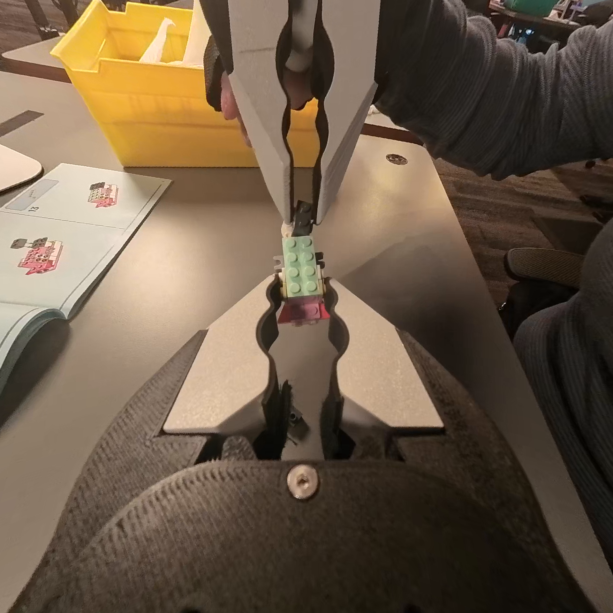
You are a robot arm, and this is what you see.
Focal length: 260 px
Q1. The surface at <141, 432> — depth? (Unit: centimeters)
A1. 6

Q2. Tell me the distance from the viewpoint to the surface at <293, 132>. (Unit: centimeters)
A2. 32

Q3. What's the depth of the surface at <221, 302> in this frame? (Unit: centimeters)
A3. 21

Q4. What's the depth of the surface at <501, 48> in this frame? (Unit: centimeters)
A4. 22

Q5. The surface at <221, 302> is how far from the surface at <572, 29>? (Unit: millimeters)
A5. 4538

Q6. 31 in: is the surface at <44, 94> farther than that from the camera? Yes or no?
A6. No

